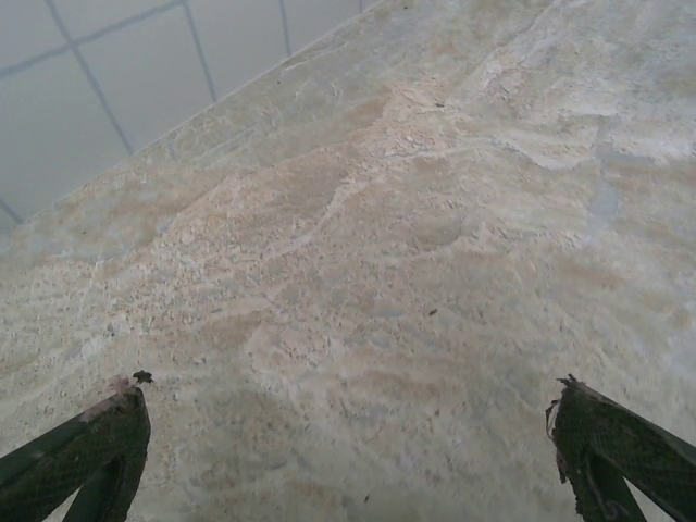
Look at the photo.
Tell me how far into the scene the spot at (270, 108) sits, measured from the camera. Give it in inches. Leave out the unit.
8.4
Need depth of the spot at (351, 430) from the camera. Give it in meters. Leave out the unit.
0.123
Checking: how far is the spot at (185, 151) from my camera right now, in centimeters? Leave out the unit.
19.6
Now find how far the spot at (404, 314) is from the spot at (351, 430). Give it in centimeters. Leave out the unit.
4.2
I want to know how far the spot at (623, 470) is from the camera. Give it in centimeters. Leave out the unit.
7.3
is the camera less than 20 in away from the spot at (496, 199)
yes
